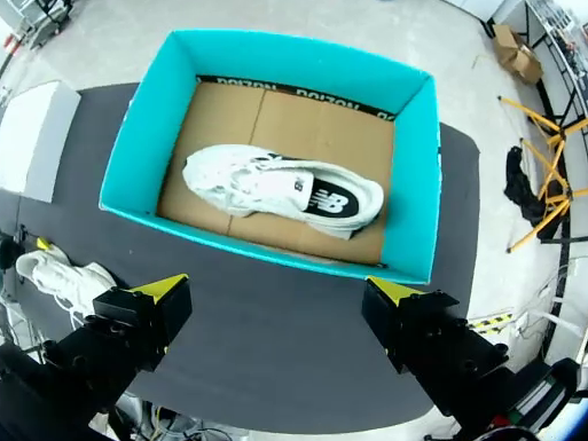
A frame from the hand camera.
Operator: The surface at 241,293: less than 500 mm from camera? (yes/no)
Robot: Yes
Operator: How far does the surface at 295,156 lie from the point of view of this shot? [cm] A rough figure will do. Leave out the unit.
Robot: 39
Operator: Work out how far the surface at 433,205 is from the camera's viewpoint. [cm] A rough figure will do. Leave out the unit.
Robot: 25
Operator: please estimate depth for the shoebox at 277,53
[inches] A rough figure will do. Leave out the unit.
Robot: 12
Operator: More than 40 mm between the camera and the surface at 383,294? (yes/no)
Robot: Yes
